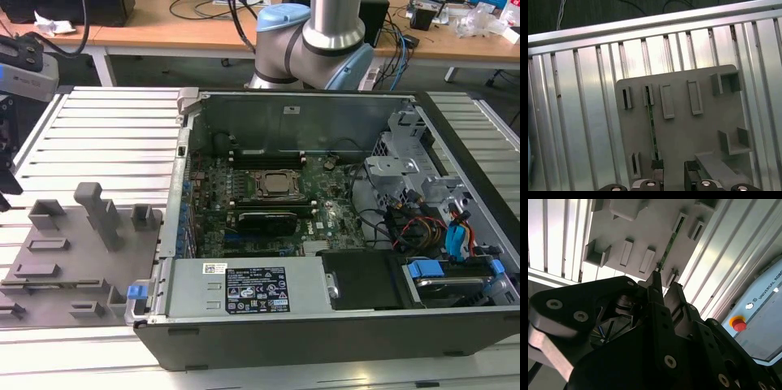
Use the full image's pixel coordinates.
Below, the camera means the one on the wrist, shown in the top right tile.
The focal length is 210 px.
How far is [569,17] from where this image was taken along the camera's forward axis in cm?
120.4

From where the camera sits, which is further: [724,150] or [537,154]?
[537,154]

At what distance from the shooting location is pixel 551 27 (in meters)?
1.207

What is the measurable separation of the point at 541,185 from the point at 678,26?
1.177 ft

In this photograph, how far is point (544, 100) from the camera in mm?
359

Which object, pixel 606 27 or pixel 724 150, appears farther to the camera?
pixel 606 27

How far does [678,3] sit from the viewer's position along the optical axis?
1.195m

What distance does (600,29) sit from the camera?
35.6 centimetres

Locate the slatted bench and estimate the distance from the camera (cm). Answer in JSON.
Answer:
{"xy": [574, 119], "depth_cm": 35.7}

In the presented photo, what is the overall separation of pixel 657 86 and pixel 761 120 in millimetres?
190

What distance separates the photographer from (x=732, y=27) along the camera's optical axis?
359 mm

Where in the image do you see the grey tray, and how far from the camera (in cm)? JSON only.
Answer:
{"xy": [703, 135], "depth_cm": 34.4}

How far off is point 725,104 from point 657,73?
0.416 ft

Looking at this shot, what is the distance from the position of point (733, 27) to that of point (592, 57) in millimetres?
255

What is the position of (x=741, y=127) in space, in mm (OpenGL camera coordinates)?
(146, -54, -342)

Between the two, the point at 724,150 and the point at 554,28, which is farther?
the point at 554,28

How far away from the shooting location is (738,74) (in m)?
0.309

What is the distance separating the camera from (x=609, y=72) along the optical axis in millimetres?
357

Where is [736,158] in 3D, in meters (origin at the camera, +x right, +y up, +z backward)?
(0.139, -0.105, -0.343)
